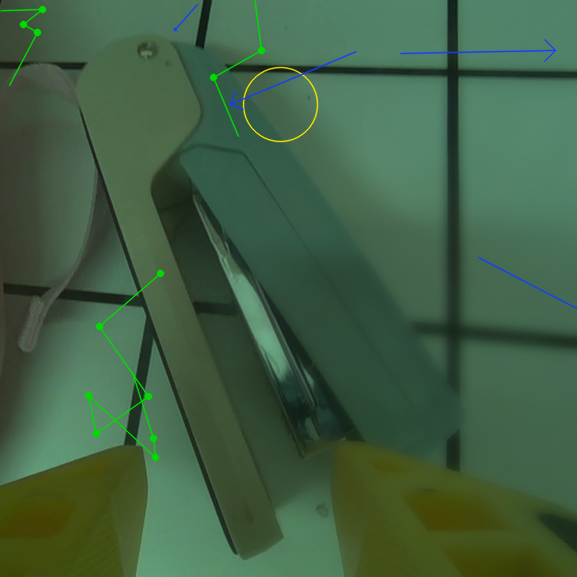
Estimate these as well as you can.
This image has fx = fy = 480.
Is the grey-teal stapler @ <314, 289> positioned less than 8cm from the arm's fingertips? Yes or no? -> yes
